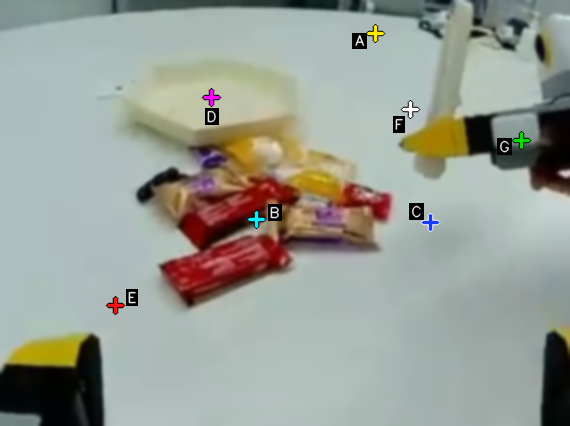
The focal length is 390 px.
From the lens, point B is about 30.7 centimetres away.
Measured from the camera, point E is 22.8 centimetres away.
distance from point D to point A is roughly 70.4 centimetres
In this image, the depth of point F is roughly 53.9 centimetres.
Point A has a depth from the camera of 97.6 centimetres.
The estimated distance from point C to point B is 15.6 centimetres.
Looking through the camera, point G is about 20.8 centimetres away.
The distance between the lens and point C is 33.1 centimetres.
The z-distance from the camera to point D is 47.6 centimetres.
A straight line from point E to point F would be 48.2 centimetres long.
